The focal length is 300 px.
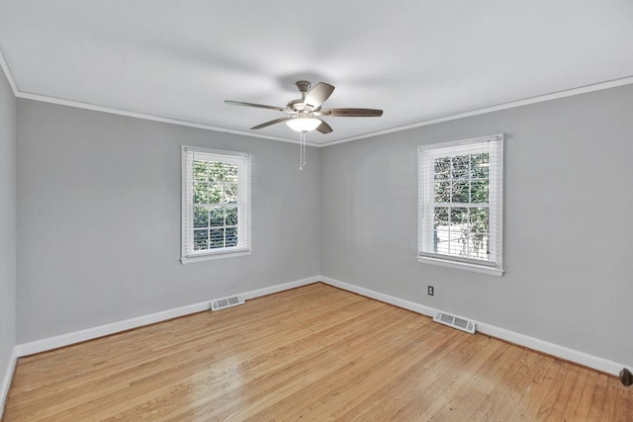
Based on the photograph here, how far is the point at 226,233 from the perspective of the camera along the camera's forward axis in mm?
4359

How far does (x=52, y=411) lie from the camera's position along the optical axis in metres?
2.13

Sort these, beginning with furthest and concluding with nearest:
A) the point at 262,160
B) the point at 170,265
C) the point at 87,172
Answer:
the point at 262,160, the point at 170,265, the point at 87,172

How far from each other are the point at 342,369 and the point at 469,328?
1678mm

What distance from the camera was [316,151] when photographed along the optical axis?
17.8 ft

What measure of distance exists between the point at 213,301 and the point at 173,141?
7.19 feet

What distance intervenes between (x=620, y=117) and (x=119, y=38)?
3.88 metres

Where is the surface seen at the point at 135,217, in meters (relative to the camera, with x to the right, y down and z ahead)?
(-2.12, 0.08, 3.52)

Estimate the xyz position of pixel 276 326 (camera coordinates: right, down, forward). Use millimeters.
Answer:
(-478, 1380, 3590)

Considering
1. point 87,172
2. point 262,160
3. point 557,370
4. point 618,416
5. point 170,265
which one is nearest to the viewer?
point 618,416

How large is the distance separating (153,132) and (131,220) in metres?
1.08

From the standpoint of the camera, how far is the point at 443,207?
379cm

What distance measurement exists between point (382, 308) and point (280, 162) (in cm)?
272

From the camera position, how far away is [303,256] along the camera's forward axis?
207 inches

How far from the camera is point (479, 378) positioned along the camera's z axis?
8.37ft

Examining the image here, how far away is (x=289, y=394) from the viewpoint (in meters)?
2.33

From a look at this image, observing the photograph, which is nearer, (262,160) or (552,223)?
(552,223)

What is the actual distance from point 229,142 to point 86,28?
252cm

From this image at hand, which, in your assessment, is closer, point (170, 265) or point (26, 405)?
point (26, 405)

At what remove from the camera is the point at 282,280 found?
497 centimetres

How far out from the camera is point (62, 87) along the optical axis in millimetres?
2723

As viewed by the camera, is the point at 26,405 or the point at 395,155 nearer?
the point at 26,405

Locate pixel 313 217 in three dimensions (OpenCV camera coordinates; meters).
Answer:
(-0.06, 0.12, 5.39)
